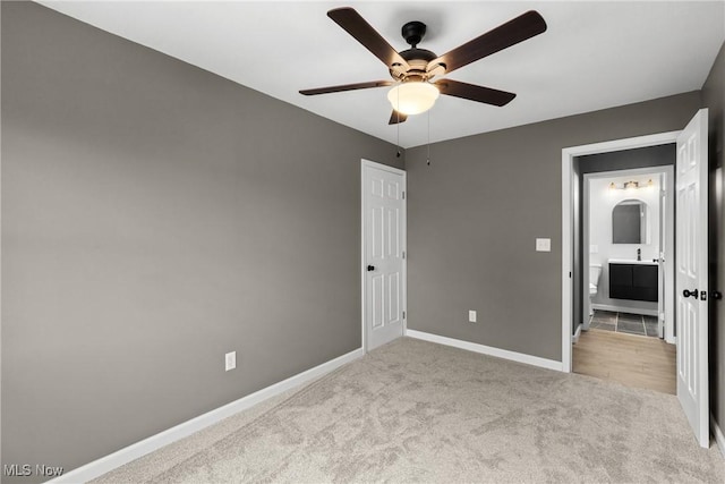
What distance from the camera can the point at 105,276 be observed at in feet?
6.14

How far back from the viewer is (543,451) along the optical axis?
6.62 ft

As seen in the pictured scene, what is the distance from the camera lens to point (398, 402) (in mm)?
2607

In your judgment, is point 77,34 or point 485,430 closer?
point 77,34

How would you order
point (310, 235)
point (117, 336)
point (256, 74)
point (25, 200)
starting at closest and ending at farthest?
point (25, 200) < point (117, 336) < point (256, 74) < point (310, 235)

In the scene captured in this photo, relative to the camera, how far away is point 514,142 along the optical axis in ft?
11.5

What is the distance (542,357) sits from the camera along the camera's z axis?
3359mm

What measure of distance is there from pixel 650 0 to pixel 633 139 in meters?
1.58

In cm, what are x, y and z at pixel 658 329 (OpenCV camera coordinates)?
(381, 112, 431)

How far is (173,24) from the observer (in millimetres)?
1814

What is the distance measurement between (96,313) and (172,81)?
1469 mm

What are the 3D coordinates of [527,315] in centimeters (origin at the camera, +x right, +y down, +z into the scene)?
(169, 76, 345)

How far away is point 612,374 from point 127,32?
4591 mm

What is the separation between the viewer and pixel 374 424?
2.30 m

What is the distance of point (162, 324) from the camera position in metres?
2.10

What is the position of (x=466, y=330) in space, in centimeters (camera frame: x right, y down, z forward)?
(120, 102, 387)

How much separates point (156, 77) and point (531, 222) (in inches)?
133

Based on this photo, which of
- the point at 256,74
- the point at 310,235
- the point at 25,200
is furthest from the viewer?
the point at 310,235

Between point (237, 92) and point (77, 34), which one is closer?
point (77, 34)

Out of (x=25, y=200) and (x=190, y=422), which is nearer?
(x=25, y=200)

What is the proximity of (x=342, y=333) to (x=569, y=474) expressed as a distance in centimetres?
212

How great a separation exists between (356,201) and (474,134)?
153 centimetres

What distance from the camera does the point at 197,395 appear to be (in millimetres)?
2275
